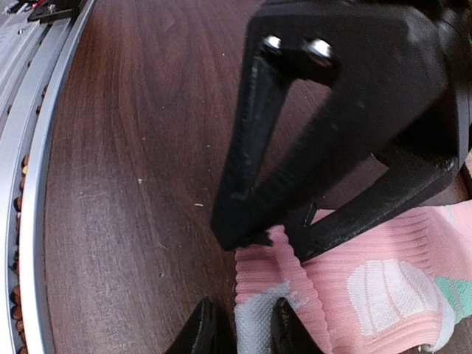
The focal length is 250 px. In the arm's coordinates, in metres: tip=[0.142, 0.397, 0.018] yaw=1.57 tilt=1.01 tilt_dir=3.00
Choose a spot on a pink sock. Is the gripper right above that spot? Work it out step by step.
Pink sock: at (391, 291)
Spot straight below the gripper: (242, 309)
Gap right in the image ~ 0.084 m
Gap up in the image ~ 0.001 m
Image right, in the arm's axes = (cos(yaw), sin(yaw)) = (cos(1.57), sin(1.57)) = (0.001, 1.000)
Image up, in the arm's axes = (-sin(yaw), cos(yaw)) = (-1.000, 0.001)
Move = gap right * image right + gap up * image up = 0.084 * (0.001, 1.000) + 0.001 * (-1.000, 0.001) = (-0.001, 0.084) m
Goal = tip + move = (0.142, 0.397) + (-0.001, 0.084) = (0.141, 0.481) m
Length of the move = sqrt((-0.001)**2 + 0.084**2) = 0.084 m
Lined up (within 0.02 m)? 0.084 >= 0.02, so no
